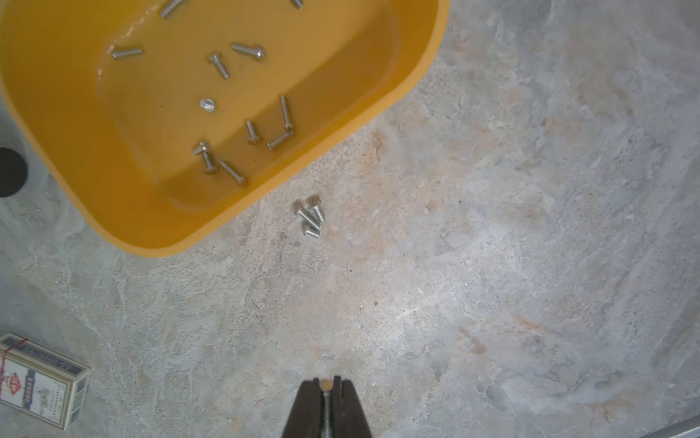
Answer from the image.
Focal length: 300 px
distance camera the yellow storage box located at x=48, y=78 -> About 17.8 cm
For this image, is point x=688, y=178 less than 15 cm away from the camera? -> Nope
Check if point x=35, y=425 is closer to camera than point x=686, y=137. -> Nope
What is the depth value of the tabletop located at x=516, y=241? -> About 23.4 cm
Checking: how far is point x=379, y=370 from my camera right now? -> About 26.2 cm
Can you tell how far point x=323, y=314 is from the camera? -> About 25.3 cm
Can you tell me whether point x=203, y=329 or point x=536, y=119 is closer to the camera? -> Point x=536, y=119
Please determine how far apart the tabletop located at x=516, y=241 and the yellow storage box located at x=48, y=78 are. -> About 33.6 cm
